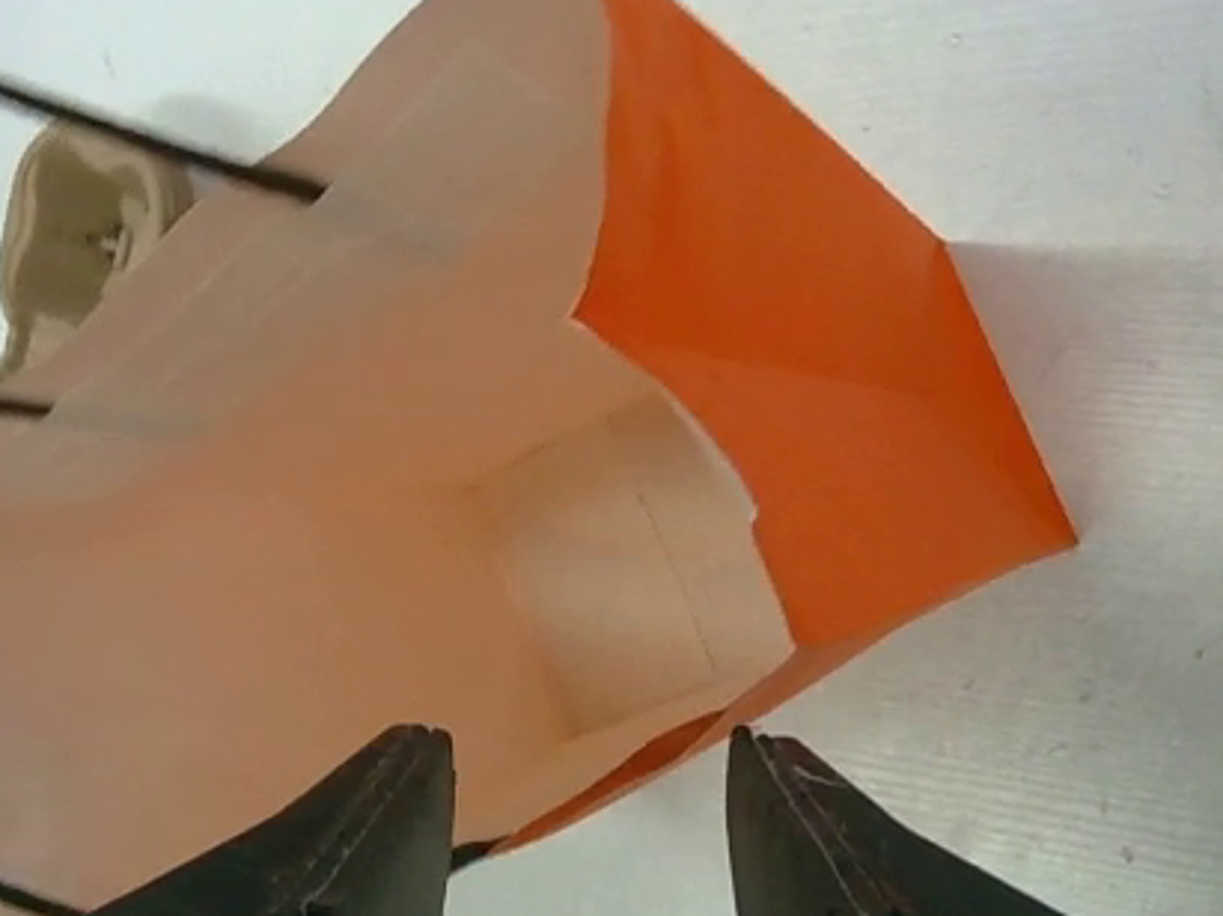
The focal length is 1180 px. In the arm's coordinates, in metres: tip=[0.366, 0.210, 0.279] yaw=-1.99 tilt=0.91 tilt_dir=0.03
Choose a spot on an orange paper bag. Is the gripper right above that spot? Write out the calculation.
Orange paper bag: pixel (554, 441)
Where the gripper would land: (978, 529)
Offset right in the picture ≈ -0.154 m
Offset up in the picture ≈ 0.028 m
Picture right, in the arm's axes = (cos(yaw), sin(yaw)) = (cos(-1.99), sin(-1.99)) = (-0.407, -0.913)
Picture up, in the arm's axes = (-sin(yaw), cos(yaw)) = (0.913, -0.407)
Move = offset right * picture right + offset up * picture up = -0.154 * (-0.407, -0.913) + 0.028 * (0.913, -0.407) = (0.088, 0.129) m
New position = tip + move = (0.366, 0.210) + (0.088, 0.129) = (0.454, 0.339) m
Length of the move = sqrt(0.088^2 + 0.129^2) = 0.156 m
Lined up (within 0.02 m)? 0.156 >= 0.02, so no
